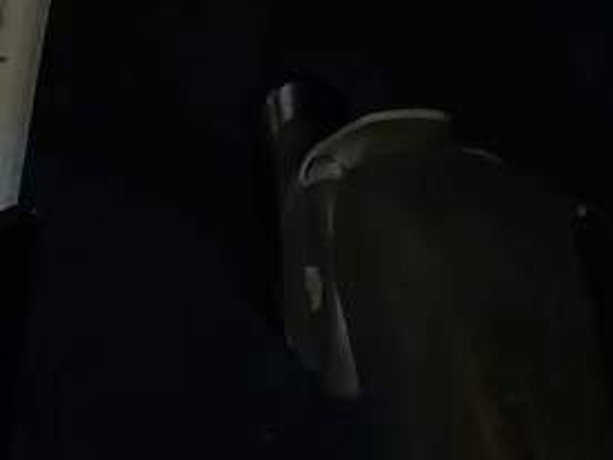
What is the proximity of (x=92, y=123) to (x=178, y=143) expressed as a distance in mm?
57

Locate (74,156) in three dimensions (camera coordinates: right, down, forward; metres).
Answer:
(-0.150, -0.048, 0.581)

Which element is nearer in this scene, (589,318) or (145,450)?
(589,318)

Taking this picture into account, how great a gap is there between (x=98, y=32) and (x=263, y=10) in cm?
10.6

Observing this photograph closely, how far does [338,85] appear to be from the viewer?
60.2 centimetres

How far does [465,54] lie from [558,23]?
0.069 metres

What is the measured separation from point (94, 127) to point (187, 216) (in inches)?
3.33

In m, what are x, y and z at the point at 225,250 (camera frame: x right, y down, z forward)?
(-0.054, 0.013, 0.612)

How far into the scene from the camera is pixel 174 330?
0.618 m

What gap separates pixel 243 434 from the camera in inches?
25.26

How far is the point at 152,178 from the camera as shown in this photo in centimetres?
59.3

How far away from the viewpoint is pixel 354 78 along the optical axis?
1.978 feet

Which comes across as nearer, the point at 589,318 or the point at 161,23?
the point at 589,318

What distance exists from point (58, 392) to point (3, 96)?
0.201 meters

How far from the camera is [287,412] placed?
2.109 feet

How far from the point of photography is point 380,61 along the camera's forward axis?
0.603 meters

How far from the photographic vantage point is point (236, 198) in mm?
606

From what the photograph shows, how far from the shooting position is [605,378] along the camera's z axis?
10.3cm

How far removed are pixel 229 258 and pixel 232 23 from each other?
6.16 inches

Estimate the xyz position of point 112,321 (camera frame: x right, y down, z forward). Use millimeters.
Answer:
(-130, 60, 610)
